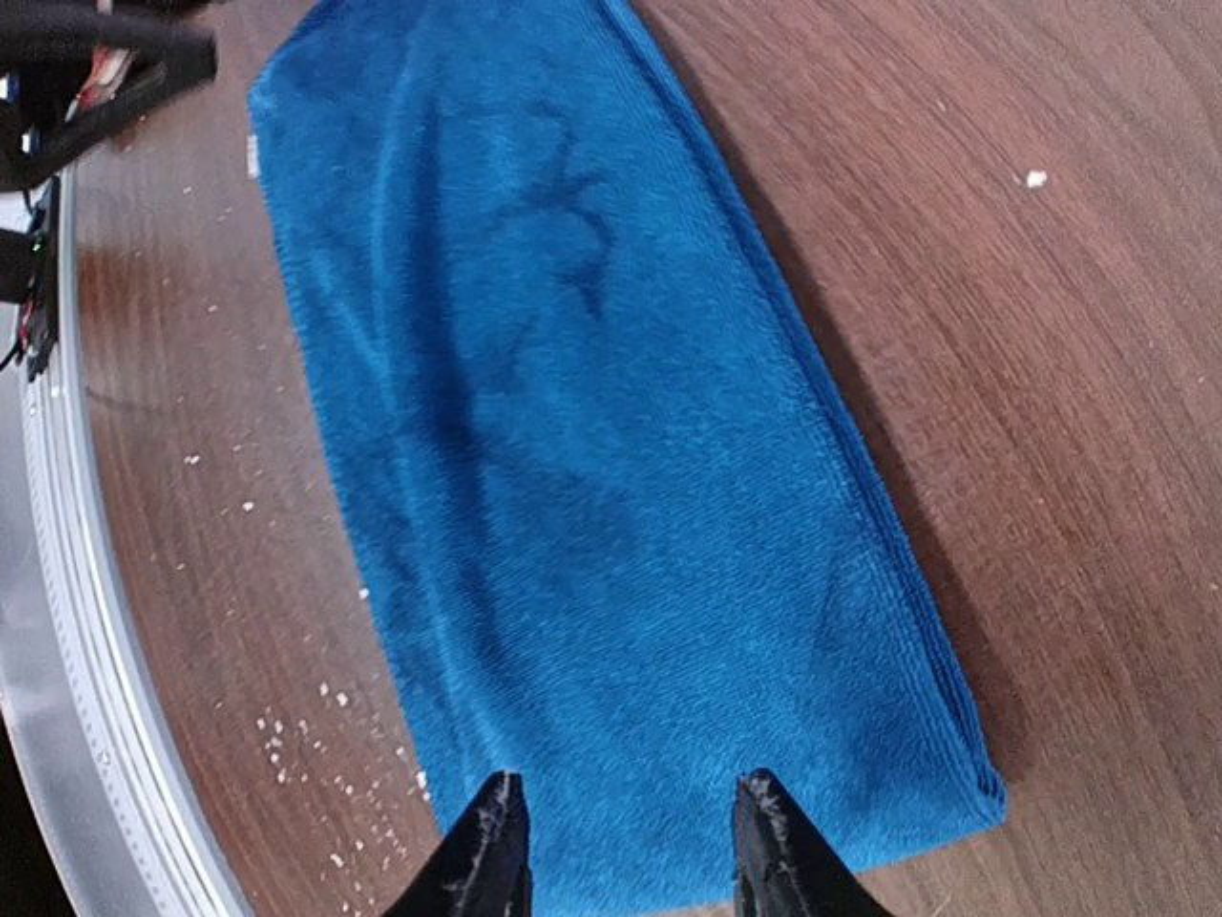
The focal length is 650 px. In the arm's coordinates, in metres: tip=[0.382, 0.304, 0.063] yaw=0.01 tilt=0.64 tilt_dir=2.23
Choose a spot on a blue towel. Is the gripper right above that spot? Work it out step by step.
Blue towel: pixel (646, 583)
Where the gripper would land: (711, 721)
Offset right in the image ≈ -0.014 m
Offset up in the image ≈ 0.030 m
Image right, in the arm's axes = (cos(yaw), sin(yaw)) = (cos(0.01), sin(0.01)) = (1.000, 0.010)
Image up, in the arm's axes = (-sin(yaw), cos(yaw)) = (-0.010, 1.000)
Move = offset right × image right + offset up × image up = -0.014 × (1.000, 0.010) + 0.030 × (-0.010, 1.000) = (-0.014, 0.030) m
New position = tip + move = (0.382, 0.304) + (-0.014, 0.030) = (0.368, 0.334) m
Length of the move = √((-0.014)² + 0.030²) = 0.033 m
Lined up (within 0.02 m)? 0.033 ≥ 0.02, so no
